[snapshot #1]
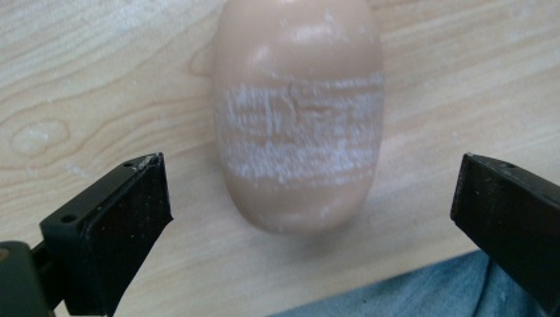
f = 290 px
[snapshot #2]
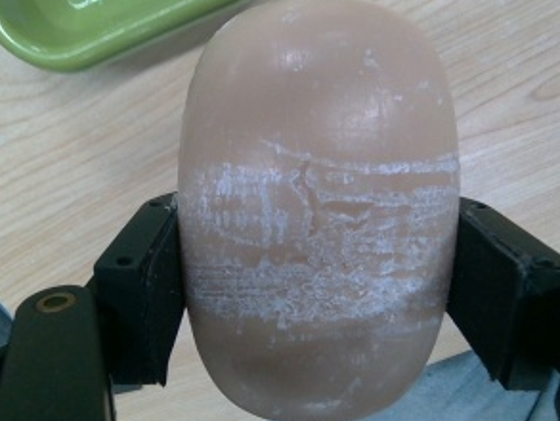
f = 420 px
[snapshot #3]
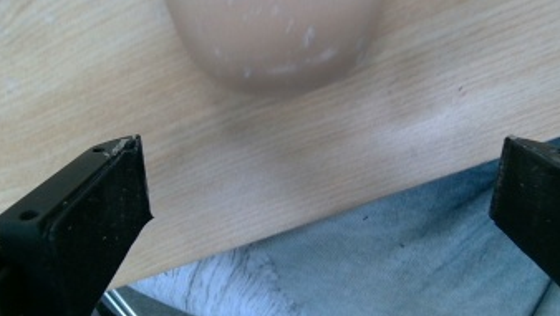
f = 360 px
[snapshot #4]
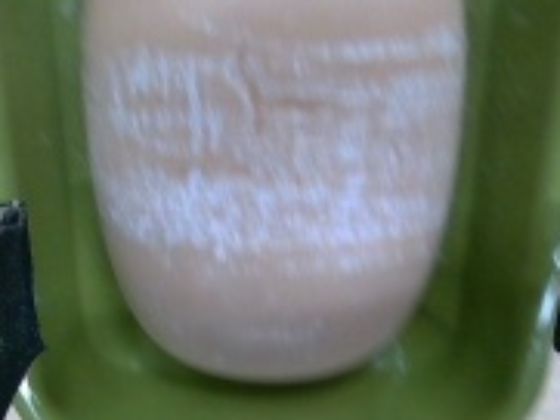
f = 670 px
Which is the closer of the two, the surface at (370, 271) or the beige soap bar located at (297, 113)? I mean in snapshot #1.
The beige soap bar located at (297, 113).

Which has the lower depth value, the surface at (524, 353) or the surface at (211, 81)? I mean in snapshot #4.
The surface at (211, 81).

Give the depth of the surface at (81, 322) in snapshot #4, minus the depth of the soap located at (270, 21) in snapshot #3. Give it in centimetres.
4.6 centimetres.

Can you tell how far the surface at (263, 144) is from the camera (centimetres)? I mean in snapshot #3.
12.5 centimetres.

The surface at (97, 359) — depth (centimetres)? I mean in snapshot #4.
12.6 centimetres.

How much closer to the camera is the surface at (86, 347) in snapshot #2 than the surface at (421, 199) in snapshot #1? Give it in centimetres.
7.4 centimetres.

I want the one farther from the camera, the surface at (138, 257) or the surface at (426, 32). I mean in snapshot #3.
The surface at (138, 257).

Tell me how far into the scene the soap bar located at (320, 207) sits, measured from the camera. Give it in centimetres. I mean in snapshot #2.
7.3 centimetres.

